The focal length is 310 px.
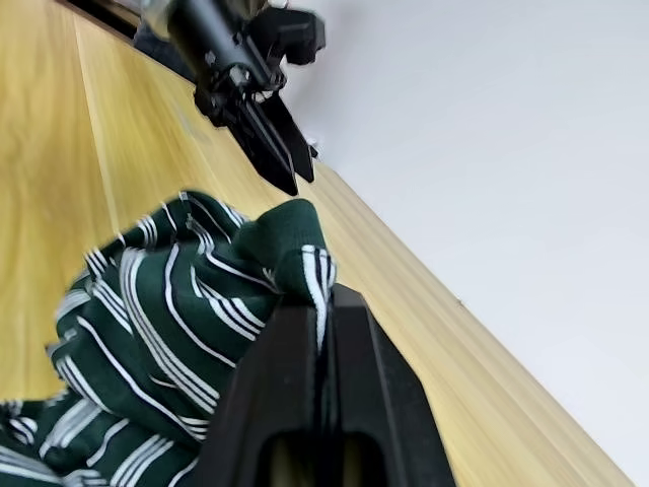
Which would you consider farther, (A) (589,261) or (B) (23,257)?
(A) (589,261)

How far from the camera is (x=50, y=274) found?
0.219 meters

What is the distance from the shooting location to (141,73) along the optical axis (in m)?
0.666

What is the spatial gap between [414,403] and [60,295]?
252 millimetres

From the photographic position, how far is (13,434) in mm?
137

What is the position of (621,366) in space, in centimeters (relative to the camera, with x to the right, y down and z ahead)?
(56.1, 19.7, 57.6)

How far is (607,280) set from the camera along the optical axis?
0.603 m

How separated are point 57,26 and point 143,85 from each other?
0.193 m

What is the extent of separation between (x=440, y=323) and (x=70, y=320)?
0.579m

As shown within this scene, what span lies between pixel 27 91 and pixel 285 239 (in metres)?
0.491

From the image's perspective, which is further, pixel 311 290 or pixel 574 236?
pixel 574 236

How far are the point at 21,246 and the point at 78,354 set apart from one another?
12.9 centimetres

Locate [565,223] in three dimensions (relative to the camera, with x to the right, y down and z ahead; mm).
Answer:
(513, -84, 659)

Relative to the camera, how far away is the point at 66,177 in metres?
0.301

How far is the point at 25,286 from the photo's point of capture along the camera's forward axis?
0.664ft

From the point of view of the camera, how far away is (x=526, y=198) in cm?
71.1

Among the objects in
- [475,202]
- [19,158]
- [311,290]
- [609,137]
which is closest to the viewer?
[311,290]

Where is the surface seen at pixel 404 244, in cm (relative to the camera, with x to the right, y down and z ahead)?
(23.8, -5.7, 92.9)

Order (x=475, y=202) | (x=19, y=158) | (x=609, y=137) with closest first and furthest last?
(x=19, y=158)
(x=609, y=137)
(x=475, y=202)

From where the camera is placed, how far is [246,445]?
0.055 meters

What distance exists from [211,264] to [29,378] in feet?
0.452

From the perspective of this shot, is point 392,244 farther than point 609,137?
Yes

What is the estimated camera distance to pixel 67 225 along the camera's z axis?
0.260m
